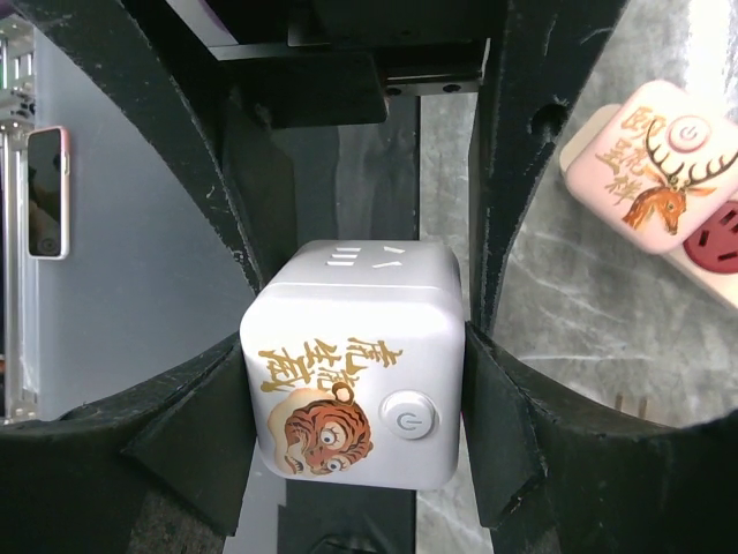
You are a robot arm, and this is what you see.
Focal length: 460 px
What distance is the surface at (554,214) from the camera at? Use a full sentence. Relative to the camera, the surface at (554,214) sits at a depth of 0.290m.
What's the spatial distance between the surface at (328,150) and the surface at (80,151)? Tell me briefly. The surface at (328,150) and the surface at (80,151) are 0.342m apart.
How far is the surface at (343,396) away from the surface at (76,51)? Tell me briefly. The surface at (343,396) and the surface at (76,51) are 0.094m apart.
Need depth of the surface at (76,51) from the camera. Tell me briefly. The surface at (76,51) appears at a camera distance of 0.089m.
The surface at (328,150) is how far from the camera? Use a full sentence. The camera sees the surface at (328,150) at a depth of 0.362m.
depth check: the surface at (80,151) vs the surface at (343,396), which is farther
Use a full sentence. Between the surface at (80,151) and the surface at (343,396), the more distant from the lens is the surface at (80,151).
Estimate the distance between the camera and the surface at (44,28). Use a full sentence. The surface at (44,28) has a depth from the camera of 0.085m.
